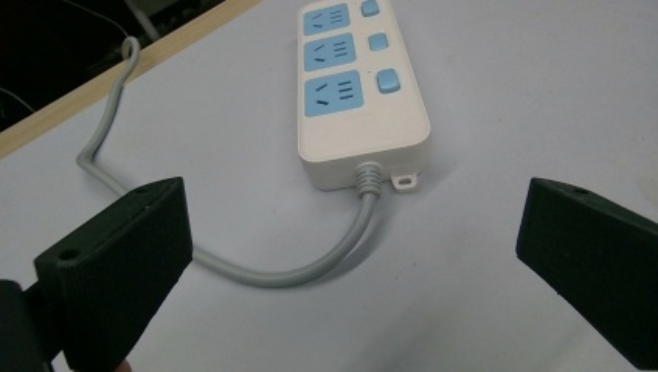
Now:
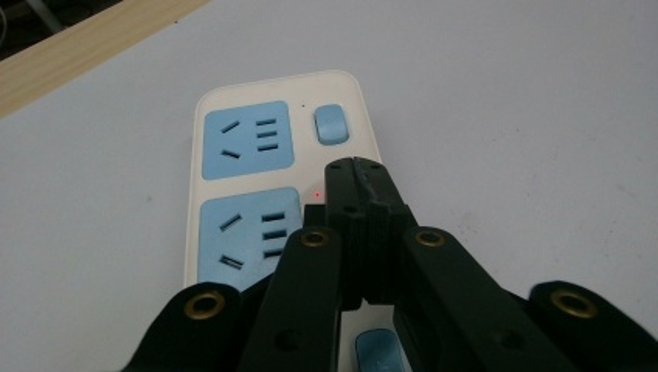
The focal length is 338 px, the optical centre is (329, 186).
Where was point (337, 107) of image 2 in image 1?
[373, 1]
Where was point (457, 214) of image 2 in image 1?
[444, 56]
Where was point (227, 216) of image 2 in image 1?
[317, 46]
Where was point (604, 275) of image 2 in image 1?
[527, 72]
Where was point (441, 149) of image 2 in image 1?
[438, 30]
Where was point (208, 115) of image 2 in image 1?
[305, 13]
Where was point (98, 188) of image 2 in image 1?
[242, 68]
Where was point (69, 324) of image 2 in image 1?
[235, 117]
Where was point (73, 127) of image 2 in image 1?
[224, 45]
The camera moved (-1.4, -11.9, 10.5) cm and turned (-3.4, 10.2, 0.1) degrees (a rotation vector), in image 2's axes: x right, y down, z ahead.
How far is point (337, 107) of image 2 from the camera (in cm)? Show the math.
Match in image 1: (373, 1)
Lens distortion: small
Without the rotation = (373, 1) rotated by (3.4, -10.2, -0.1) degrees = (313, -25)
Disparity in y = -25 - 107 = -132 px
Pixels from centre = -25 - 186 = -211 px
Depth = (focal length · move down - pixels from centre · move ahead) / disparity = (338 · (-11.9) - (-211) · 10.5) / (-132) = (-4022.2 - (-2215.5)) / (-132) = -1806.7 / (-132) = 13.7 cm
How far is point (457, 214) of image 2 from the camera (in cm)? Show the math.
Match in image 1: (444, 56)
Lens distortion: small
Without the rotation = (444, 56) rotated by (3.4, -10.2, -0.1) degrees = (382, 38)
Disparity in y = 38 - 214 = -176 px
Pixels from centre = 38 - 186 = -148 px
Depth = (focal length · move down - pixels from centre · move ahead) / disparity = (338 · (-11.9) - (-148) · 10.5) / (-176) = (-4022.2 - (-1554)) / (-176) = -2468.2 / (-176) = 14.0 cm
